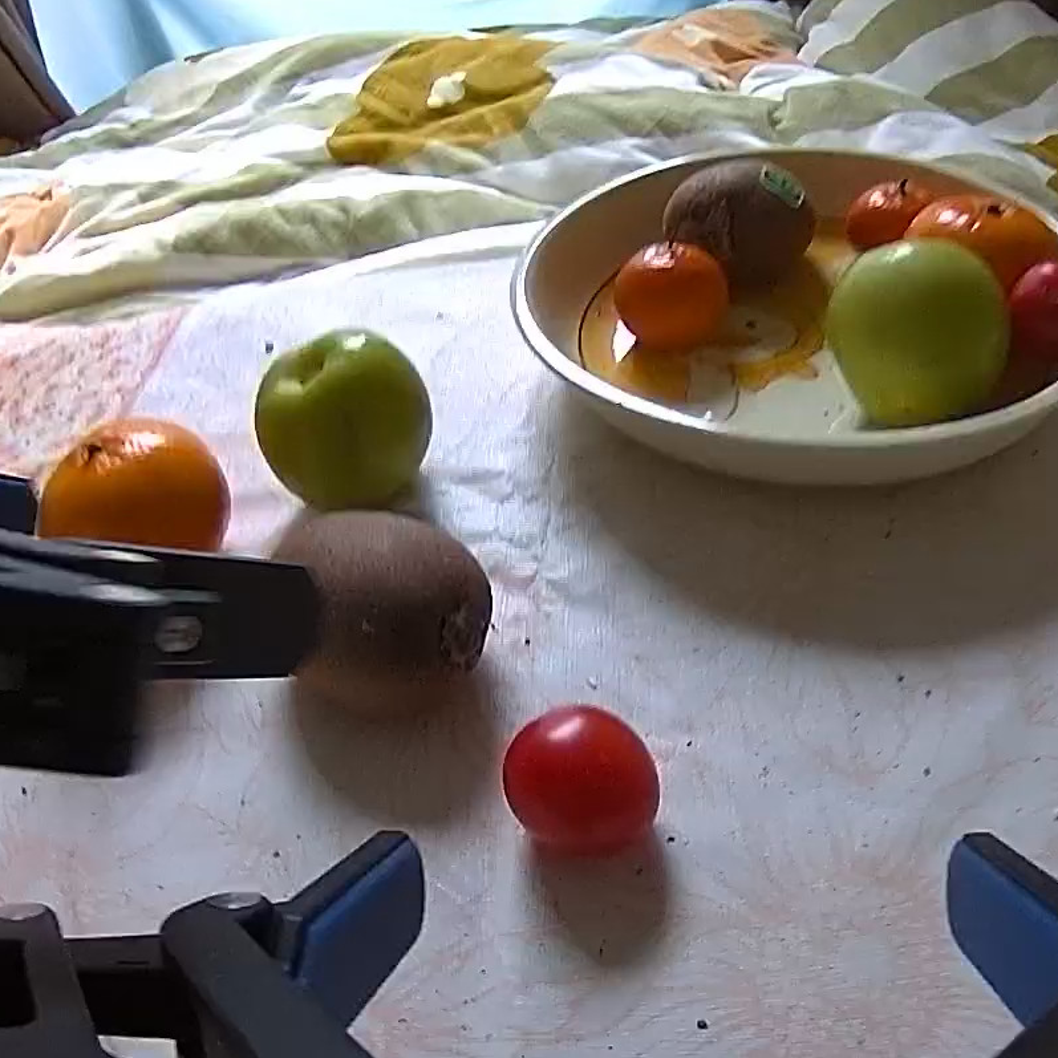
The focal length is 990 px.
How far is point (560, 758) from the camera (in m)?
0.200
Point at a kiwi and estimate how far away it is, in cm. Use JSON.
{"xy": [748, 213], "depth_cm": 32.0}
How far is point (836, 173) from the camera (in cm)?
37.0
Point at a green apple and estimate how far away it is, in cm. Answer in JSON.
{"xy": [343, 417], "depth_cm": 26.2}
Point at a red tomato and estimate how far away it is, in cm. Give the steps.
Pixel: (579, 777)
Edges: (538, 717), (625, 847)
Span in pixels = √((625 - 538)² + (847 - 717)²) = 156 px
Physical span ≈ 3.3 cm
Depth = focal length · physical span / span in pixels = 990 · 3.3 / 156 = 20.9 cm
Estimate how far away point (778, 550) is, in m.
0.268
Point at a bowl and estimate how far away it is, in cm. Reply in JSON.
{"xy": [814, 441], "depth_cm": 24.3}
